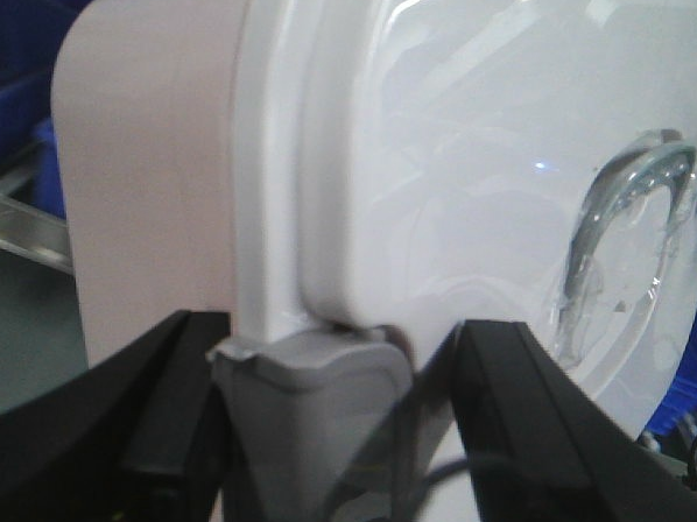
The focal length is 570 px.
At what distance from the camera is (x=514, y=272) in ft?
0.433

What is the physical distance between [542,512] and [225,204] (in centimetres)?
6.2

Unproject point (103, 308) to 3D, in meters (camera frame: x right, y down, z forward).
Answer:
(-0.059, 0.011, 0.139)

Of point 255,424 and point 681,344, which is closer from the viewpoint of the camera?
point 255,424

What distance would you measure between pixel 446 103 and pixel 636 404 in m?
0.243

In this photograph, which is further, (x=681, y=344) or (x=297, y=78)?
(x=681, y=344)

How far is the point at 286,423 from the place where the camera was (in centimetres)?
8.8

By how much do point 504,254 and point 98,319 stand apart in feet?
0.322

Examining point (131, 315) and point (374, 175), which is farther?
point (131, 315)

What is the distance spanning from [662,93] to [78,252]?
0.532 ft

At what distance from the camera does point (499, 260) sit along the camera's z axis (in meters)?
0.125

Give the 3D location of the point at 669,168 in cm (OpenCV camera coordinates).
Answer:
(9.7, -2.8, 17.5)

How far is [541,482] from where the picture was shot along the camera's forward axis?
0.069 metres

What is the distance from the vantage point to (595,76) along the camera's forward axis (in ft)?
0.432

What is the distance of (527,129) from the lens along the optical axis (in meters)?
0.119

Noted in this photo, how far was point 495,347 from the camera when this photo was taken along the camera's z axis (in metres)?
0.101

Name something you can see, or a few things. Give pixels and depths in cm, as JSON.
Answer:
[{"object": "grey clasp", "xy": [314, 409], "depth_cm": 8.7}, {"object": "recessed handle", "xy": [622, 246], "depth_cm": 17.8}]

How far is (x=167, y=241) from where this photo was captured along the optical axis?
0.109 m
